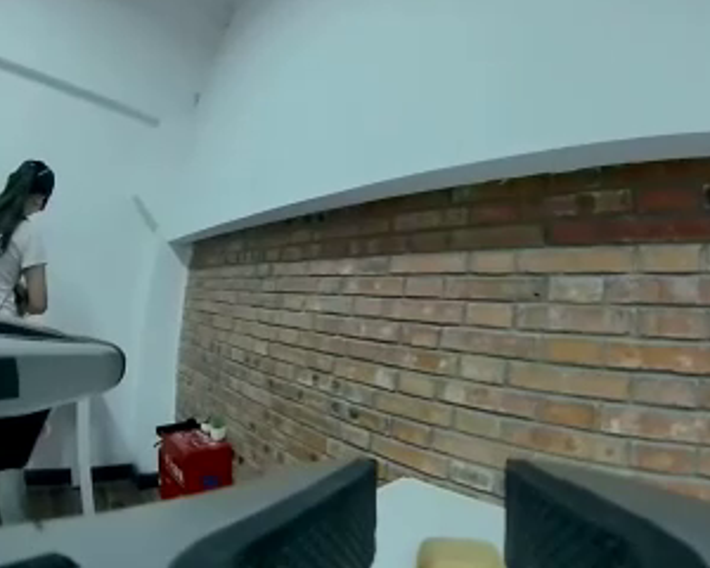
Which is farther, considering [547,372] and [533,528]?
[547,372]

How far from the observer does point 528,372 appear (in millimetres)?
614

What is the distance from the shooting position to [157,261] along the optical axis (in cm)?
198.3

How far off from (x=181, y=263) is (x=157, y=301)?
0.816 feet

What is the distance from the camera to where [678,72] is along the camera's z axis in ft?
1.179

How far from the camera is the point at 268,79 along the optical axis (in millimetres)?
1388

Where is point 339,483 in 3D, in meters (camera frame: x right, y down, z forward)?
(-0.006, 0.056, 0.094)

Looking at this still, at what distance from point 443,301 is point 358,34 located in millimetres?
861

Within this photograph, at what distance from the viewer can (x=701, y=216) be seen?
1.370 ft

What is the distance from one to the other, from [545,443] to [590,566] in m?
0.635

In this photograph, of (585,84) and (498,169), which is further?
(498,169)

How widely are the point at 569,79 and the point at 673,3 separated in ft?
0.808

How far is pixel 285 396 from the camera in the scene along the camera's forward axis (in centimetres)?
117.2

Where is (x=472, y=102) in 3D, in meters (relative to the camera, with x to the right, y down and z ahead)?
(0.222, -0.367, 0.642)

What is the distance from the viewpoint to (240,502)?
7.8cm

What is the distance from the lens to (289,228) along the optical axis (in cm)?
130.3

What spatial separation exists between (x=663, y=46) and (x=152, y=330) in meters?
2.354

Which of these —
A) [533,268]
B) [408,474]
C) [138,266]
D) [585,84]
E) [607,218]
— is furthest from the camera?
[138,266]

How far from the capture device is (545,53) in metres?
0.535

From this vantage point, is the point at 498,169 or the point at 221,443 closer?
the point at 498,169

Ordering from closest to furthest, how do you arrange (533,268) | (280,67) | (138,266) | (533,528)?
(533,528) < (533,268) < (280,67) < (138,266)

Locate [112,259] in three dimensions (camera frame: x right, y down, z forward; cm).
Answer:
(-134.0, -13.3, 186.9)

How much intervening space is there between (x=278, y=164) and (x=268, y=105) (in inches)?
13.69
